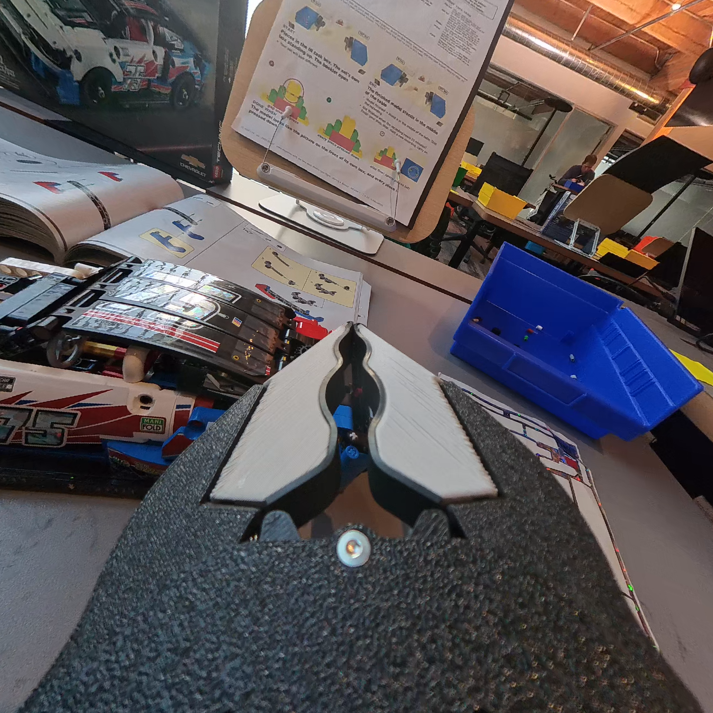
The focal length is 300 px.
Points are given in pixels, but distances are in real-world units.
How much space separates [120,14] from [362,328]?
2.083 feet

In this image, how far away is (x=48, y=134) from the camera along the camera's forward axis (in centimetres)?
42.5

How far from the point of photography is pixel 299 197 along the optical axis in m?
0.442

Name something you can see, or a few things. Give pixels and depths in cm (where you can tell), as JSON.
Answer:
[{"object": "stand", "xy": [332, 199], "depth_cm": 43.3}, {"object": "blue bin", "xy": [571, 347], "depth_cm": 52.5}, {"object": "sticker sheet", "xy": [555, 455], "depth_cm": 28.4}, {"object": "open instruction booklet", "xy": [216, 247], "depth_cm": 31.5}, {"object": "partly built lego race car", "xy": [127, 347]}]

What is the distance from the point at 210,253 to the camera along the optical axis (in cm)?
30.2

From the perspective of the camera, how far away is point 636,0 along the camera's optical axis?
4059mm

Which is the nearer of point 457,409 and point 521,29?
point 457,409

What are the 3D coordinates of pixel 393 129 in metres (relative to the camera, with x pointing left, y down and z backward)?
(-0.054, -0.338, -0.445)

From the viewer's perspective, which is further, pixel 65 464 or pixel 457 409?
pixel 65 464

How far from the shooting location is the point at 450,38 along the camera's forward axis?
0.451 meters

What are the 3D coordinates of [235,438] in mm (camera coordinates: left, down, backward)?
(31, 21, -77)

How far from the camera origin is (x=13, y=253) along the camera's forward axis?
0.236 m

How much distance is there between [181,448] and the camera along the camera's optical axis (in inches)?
5.31

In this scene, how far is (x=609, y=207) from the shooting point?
4.927ft

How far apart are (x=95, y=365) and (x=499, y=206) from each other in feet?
6.699

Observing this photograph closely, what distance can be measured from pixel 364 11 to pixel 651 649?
2.143 feet

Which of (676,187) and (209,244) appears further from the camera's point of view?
(676,187)

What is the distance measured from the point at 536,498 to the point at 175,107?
657 millimetres
